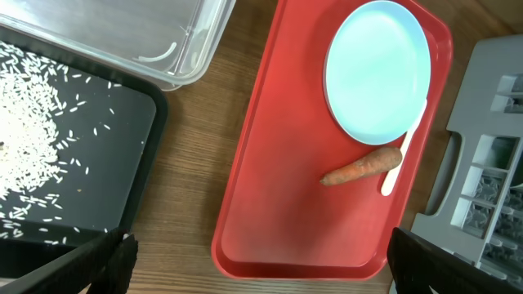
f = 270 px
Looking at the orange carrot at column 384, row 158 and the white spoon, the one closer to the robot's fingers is the orange carrot.
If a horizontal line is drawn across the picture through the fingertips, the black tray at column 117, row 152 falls above it.
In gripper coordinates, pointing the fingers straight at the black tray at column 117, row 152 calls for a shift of 14.1 cm to the left and 4.5 cm down.
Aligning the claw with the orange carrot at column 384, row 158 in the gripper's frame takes 16.6 cm to the right and 9.8 cm down.
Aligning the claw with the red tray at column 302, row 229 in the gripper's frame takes 5.6 cm to the right and 18.7 cm down.
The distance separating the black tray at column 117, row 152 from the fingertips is 21.6 cm.
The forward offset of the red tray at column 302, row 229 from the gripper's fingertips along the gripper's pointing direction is 20.5 cm.
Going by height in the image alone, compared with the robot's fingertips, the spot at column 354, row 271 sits lower.
